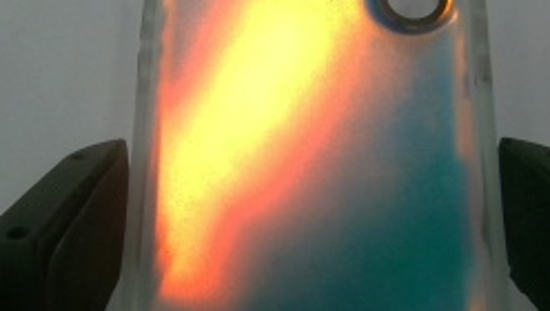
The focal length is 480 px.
What is the distance between the camera and point column 313, row 147? Answer in a sentence.
Point column 313, row 147 sits about 8.9 centimetres away.

distance camera point column 111, row 38
Answer in a sentence.
Point column 111, row 38 sits about 11.4 centimetres away.

does point column 176, row 212 sit further than 4 centimetres away from the lens
(Y/N)
Y

Checking: how far is point column 249, row 49 from point column 111, row 38? Answer in a sentence.
I'd say 4.1 centimetres.

